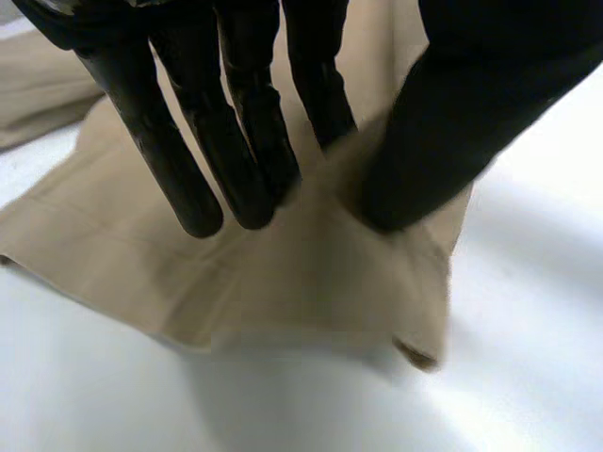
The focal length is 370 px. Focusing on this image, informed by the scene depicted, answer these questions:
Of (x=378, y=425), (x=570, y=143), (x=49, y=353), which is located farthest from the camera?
(x=570, y=143)

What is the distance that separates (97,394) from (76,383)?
16 mm

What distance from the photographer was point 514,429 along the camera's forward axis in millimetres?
190

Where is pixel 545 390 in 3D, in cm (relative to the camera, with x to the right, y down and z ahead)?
(13.1, 8.7, 19.9)

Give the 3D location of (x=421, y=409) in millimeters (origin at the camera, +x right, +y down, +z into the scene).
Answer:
(65, 98, 200)

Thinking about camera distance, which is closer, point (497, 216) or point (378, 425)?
point (378, 425)

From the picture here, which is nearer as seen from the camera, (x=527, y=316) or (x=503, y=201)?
(x=527, y=316)

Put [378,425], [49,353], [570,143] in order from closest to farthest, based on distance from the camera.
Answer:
[378,425], [49,353], [570,143]

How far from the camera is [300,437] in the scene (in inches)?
7.79

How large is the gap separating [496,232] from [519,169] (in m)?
0.062

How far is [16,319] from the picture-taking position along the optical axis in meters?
0.252

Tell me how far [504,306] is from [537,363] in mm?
35

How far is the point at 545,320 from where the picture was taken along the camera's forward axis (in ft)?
0.715

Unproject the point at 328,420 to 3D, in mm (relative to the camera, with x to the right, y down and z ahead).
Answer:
(14, 105, 201)

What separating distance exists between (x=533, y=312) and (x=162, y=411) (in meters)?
0.227

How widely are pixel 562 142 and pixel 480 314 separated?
0.165m

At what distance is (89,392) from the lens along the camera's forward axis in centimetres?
22.0

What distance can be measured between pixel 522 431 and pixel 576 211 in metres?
0.154

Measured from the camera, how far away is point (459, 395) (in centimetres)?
20.1

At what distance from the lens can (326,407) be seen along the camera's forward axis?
0.673ft

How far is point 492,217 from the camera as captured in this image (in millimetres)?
259

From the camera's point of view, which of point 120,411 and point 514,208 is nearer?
point 120,411

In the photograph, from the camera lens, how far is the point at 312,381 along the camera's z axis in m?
0.213
